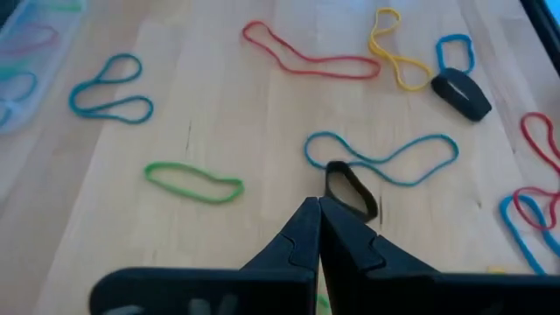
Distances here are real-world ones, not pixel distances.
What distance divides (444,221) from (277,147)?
0.490 feet

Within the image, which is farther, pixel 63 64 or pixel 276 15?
pixel 276 15

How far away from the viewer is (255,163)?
0.24m

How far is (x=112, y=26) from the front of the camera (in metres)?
0.29

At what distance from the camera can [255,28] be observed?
0.31 metres

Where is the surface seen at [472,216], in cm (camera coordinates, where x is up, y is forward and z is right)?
(-4.6, 23.2, 15.8)

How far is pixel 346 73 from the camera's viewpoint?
29.2cm

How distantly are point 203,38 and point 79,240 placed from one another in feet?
0.71

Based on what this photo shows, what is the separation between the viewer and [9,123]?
0.23 meters

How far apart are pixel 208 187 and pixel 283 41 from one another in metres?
0.18

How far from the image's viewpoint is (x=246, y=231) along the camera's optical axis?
0.695 ft

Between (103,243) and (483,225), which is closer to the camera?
(103,243)

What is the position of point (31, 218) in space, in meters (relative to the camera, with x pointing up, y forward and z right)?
(-0.042, 0.203, -0.182)

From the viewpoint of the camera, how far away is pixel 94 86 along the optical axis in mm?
259

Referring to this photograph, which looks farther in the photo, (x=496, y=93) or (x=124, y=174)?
(x=496, y=93)

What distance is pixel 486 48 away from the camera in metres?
0.33

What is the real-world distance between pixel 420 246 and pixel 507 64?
0.835ft

